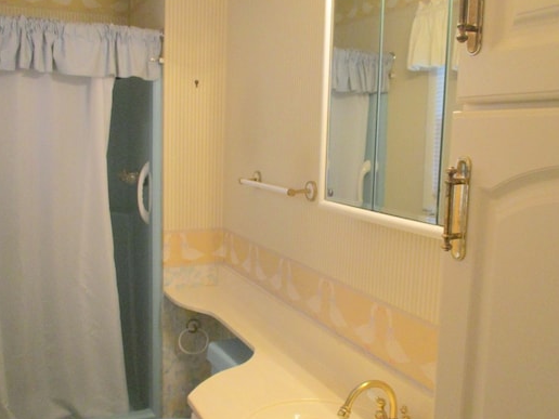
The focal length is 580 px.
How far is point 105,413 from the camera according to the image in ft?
8.38

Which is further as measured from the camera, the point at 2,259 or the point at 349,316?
the point at 2,259

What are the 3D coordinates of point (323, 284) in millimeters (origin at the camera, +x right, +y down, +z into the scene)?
(135, 230, 1780)

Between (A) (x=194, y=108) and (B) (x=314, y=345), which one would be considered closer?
(B) (x=314, y=345)

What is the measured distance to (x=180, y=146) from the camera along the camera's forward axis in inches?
95.7

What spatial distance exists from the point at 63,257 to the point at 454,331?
6.58ft

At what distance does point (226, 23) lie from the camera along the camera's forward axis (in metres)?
2.43

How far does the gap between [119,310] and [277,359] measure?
3.62 feet

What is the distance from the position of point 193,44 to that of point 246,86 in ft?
1.07

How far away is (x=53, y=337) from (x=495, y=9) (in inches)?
89.8

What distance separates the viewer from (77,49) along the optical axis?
7.42 feet

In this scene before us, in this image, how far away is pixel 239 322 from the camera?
2.08 meters

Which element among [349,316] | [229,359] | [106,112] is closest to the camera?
[349,316]

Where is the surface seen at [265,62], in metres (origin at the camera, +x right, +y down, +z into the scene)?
(-0.05, -0.53, 2.09)

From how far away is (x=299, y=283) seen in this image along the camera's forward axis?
1915mm

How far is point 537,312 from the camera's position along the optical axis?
0.64 m

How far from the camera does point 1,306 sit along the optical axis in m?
2.37

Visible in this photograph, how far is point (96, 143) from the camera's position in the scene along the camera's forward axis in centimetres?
238

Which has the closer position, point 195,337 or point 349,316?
point 349,316

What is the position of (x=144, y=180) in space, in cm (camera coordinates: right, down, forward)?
(-59, -13, 252)

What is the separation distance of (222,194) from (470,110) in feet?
6.12

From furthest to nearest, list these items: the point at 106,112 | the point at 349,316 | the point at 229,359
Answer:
the point at 106,112
the point at 229,359
the point at 349,316

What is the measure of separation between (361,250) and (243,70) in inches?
40.4
